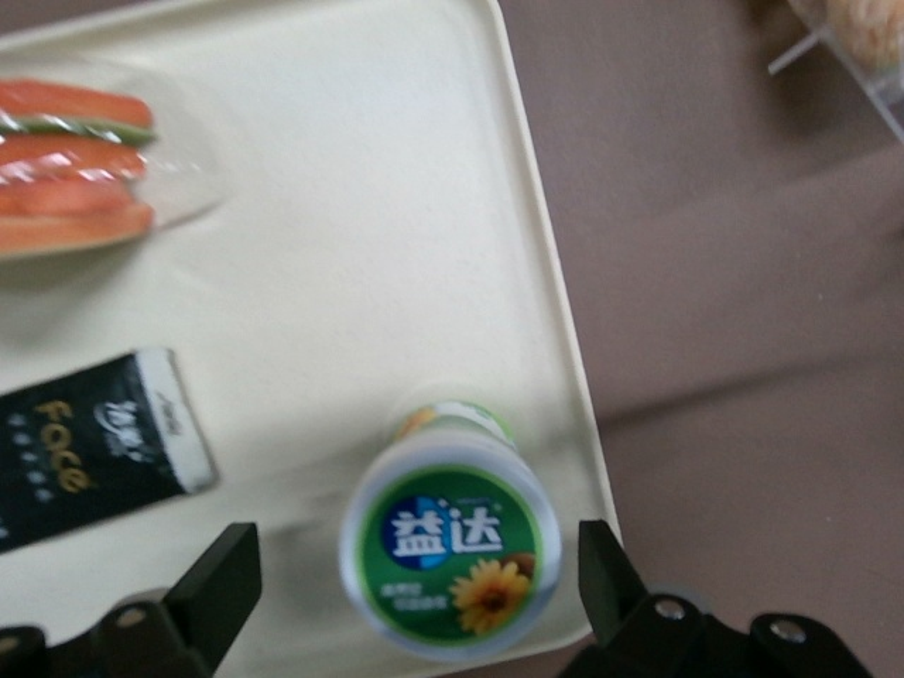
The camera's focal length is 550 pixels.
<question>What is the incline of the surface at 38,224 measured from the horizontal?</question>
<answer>71 degrees</answer>
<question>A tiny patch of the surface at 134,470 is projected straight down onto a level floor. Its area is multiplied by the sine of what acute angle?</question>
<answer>85 degrees</answer>
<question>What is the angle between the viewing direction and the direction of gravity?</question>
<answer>3 degrees</answer>
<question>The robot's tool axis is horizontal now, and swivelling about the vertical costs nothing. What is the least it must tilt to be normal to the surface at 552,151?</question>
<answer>90 degrees</answer>
